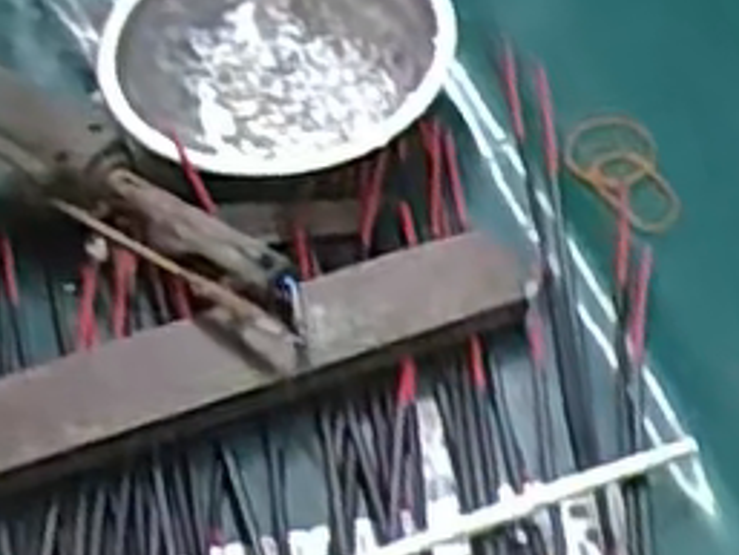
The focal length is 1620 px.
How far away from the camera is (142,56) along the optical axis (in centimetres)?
61.3

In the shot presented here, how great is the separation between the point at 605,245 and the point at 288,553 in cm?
16.4

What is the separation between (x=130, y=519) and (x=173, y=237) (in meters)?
0.097

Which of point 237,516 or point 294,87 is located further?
point 294,87

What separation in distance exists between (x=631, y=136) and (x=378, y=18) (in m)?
0.110

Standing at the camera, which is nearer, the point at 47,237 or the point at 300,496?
the point at 300,496

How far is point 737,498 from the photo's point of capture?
511 millimetres

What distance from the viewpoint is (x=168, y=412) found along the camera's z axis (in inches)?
20.65

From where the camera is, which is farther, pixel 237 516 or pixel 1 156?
pixel 1 156

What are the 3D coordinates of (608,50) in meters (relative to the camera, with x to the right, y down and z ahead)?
(0.100, -0.095, 0.668)

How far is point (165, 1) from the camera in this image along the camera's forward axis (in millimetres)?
619

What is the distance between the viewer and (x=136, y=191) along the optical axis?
1.841ft

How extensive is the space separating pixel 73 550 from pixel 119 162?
0.134 metres

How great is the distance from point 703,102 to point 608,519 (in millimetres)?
220

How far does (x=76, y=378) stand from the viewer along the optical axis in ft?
1.724

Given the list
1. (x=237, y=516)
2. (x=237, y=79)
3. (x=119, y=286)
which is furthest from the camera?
(x=237, y=79)

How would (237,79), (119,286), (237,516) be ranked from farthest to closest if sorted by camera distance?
(237,79) > (119,286) > (237,516)

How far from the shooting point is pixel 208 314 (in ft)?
1.773

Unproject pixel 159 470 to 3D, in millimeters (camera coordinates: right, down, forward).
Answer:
(-66, 61, 526)

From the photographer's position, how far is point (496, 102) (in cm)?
61.7

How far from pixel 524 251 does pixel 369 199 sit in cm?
5.9

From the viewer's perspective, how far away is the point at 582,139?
0.599 meters

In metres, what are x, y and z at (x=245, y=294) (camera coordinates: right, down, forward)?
(-0.040, 0.005, 0.534)
